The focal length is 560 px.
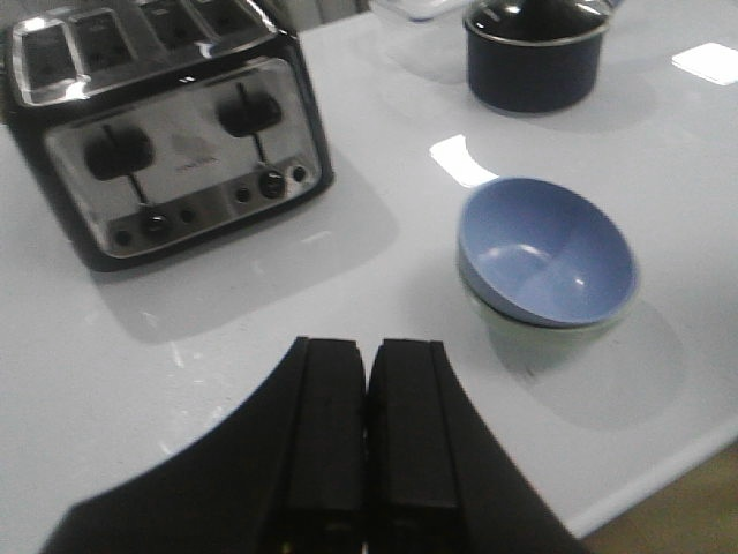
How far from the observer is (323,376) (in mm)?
100

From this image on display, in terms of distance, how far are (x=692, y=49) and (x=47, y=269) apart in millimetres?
813

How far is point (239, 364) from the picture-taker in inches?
17.98

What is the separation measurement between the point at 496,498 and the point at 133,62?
495 millimetres

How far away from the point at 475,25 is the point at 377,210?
269 mm

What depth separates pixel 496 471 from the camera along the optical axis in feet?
0.254

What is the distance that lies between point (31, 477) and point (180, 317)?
0.517 feet

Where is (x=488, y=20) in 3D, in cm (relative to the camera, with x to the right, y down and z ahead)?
(13.9, -27.0, 66.6)

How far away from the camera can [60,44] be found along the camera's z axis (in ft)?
1.737

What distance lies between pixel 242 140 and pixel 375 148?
0.192 metres

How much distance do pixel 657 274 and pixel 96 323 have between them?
0.490 meters

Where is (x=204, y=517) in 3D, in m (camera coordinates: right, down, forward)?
(-0.018, 0.029, 0.062)

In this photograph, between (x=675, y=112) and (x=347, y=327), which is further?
(x=675, y=112)

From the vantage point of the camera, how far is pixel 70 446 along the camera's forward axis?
42.0cm

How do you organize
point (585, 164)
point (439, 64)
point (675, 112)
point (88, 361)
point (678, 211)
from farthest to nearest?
1. point (439, 64)
2. point (675, 112)
3. point (585, 164)
4. point (678, 211)
5. point (88, 361)

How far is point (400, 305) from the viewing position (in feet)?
1.591

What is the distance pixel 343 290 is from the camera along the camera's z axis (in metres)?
0.504

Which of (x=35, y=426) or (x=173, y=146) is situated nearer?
(x=35, y=426)

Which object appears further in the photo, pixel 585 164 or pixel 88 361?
pixel 585 164

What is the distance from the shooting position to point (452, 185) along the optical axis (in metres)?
0.598

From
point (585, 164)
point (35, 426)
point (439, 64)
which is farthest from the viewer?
point (439, 64)

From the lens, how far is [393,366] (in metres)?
0.104

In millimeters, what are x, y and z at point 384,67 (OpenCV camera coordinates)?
(21, -260, 802)
